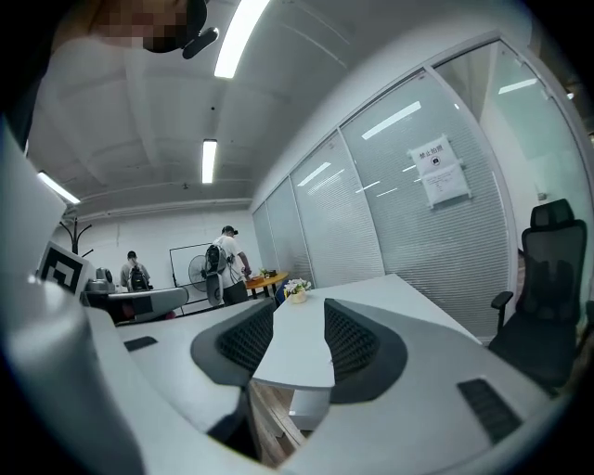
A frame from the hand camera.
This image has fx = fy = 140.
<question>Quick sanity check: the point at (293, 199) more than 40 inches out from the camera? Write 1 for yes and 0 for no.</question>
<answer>1</answer>
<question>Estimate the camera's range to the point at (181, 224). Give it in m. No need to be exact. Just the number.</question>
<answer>3.23</answer>
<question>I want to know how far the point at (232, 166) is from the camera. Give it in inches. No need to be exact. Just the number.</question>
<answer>141</answer>
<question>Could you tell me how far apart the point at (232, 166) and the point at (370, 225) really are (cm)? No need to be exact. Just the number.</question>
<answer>393</answer>
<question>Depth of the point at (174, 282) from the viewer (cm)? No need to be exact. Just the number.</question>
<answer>269</answer>
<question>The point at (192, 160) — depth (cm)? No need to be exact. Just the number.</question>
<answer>282</answer>
